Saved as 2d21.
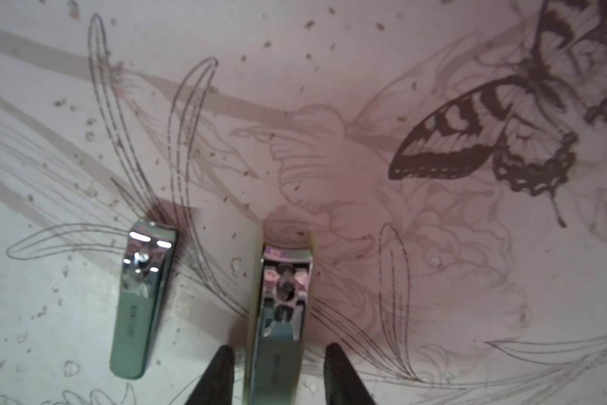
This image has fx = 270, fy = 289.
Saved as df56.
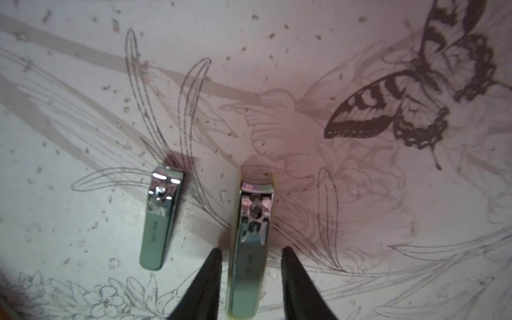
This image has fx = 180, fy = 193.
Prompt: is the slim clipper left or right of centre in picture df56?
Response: Left.

